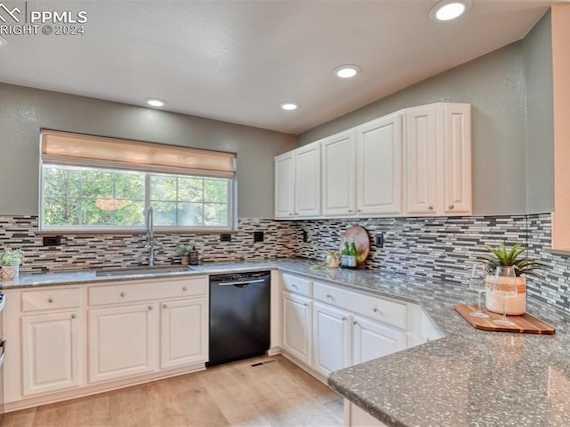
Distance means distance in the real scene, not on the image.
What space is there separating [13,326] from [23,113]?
5.40 ft

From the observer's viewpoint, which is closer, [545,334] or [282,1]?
[545,334]

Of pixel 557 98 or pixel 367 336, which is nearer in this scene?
pixel 557 98

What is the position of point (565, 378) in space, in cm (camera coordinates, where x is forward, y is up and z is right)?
(89, -46, 78)

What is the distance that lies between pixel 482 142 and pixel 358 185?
3.00 feet

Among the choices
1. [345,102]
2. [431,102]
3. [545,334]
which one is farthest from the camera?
[345,102]

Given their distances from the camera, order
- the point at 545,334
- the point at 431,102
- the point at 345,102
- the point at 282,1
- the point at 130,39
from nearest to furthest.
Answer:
the point at 545,334 < the point at 282,1 < the point at 130,39 < the point at 431,102 < the point at 345,102

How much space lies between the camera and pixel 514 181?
1953 mm

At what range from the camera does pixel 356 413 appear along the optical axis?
95cm

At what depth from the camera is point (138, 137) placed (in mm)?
3007

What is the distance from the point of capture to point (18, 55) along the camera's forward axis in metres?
2.08

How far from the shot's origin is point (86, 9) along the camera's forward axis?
1.62 meters

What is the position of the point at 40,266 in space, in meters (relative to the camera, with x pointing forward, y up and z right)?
(2.60, -0.43, -1.99)

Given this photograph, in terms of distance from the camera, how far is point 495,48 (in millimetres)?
2013

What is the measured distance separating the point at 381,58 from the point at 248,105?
1291 millimetres

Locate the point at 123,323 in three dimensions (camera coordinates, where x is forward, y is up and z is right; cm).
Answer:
(244, -84, -124)

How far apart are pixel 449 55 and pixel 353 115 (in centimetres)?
110

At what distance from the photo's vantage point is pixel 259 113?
320cm

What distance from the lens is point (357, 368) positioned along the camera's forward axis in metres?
0.97

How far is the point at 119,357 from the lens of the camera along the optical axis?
243 cm

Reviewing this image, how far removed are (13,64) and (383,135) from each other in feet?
8.72

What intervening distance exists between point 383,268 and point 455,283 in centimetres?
65

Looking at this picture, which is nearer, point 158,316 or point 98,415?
point 98,415
